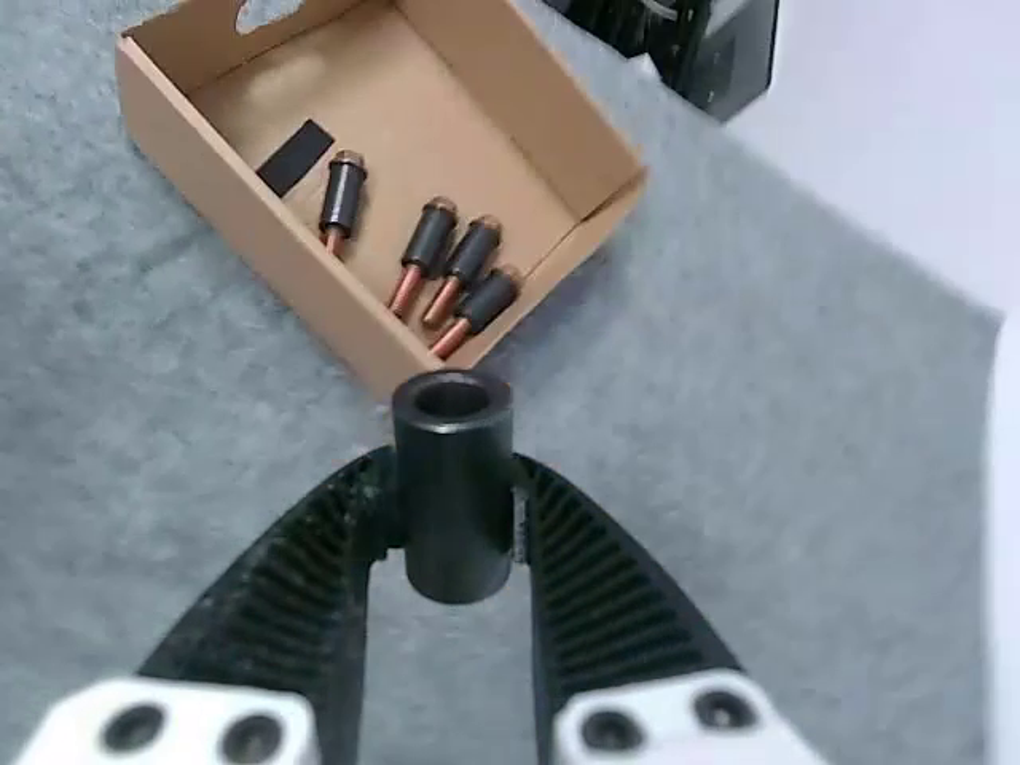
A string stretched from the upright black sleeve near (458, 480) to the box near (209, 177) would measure 9.7 inches.
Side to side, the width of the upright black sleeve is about 0.9 inches.
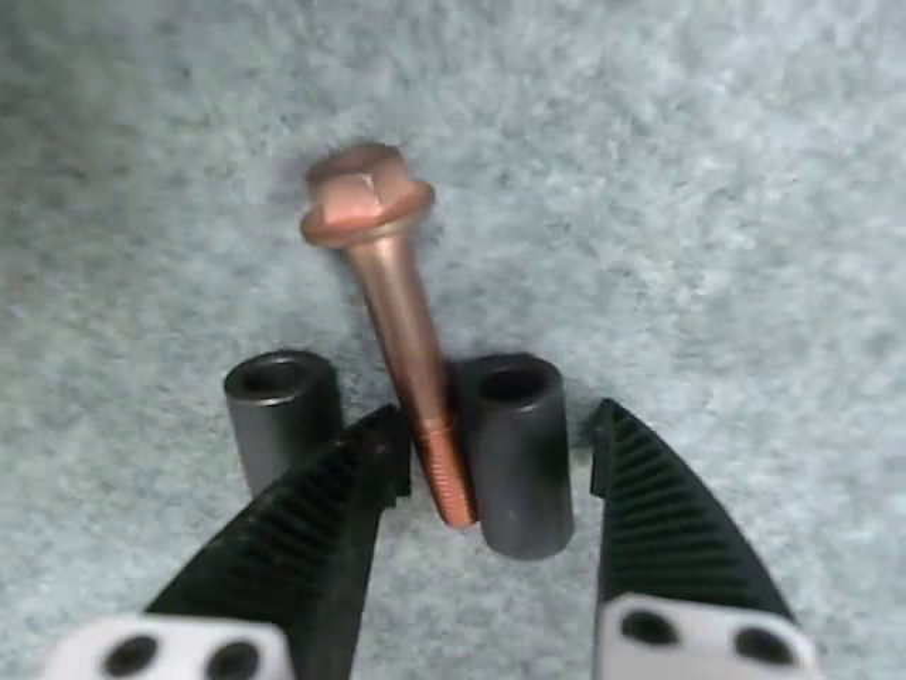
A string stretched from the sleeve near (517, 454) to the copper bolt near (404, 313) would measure 1.2 inches.
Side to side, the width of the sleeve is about 0.8 inches.
